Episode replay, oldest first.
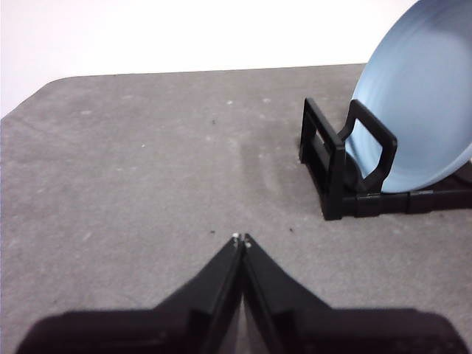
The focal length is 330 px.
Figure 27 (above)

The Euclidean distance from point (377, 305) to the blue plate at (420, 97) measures 218 millimeters.
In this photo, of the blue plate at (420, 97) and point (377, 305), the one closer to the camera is point (377, 305).
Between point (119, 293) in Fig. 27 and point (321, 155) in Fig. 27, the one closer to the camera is point (119, 293) in Fig. 27.
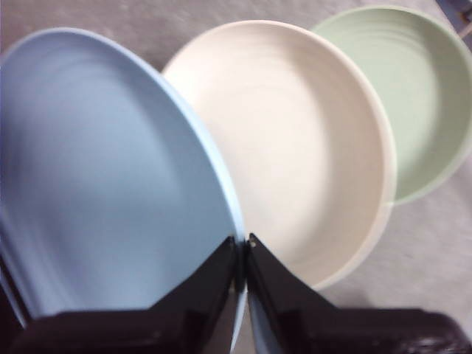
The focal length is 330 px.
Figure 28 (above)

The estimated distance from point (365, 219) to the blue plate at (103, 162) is 160 millimeters.
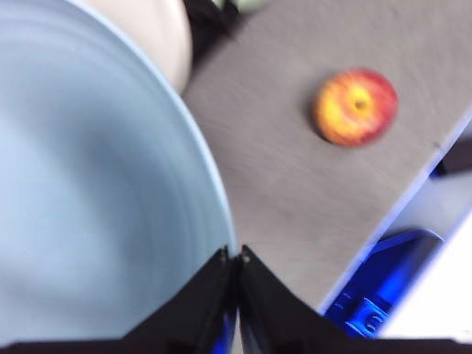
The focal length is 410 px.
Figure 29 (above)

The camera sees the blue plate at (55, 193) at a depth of 183 millimeters.
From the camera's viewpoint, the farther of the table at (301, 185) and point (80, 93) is the table at (301, 185).
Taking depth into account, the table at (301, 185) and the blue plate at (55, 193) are 271 millimeters apart.
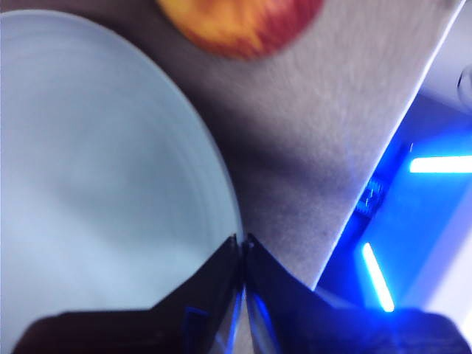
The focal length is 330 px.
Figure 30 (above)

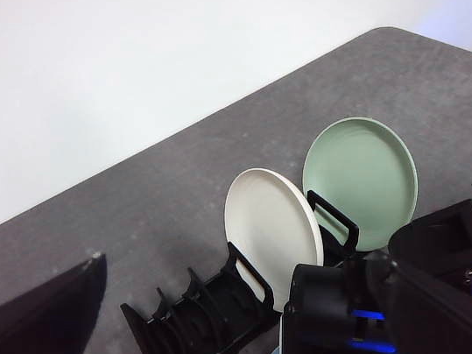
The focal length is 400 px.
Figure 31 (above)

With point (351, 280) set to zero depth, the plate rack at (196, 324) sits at 293 millimeters.
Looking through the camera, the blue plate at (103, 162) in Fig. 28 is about 172 millimeters away.
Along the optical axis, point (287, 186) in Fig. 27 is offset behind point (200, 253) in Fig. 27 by 81 millimeters.
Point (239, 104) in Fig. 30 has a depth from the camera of 165 millimeters.
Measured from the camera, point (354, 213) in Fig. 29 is 399 millimeters away.
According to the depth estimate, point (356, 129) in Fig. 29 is 375 millimeters from the camera.
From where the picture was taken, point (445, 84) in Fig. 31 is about 904 millimeters away.
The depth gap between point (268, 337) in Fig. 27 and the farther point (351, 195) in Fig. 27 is 241 millimeters.
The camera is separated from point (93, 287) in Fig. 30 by 184 millimeters.
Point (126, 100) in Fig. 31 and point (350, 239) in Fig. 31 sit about 533 millimeters from each other.
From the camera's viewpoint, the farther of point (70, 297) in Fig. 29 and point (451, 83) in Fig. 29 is point (451, 83) in Fig. 29.
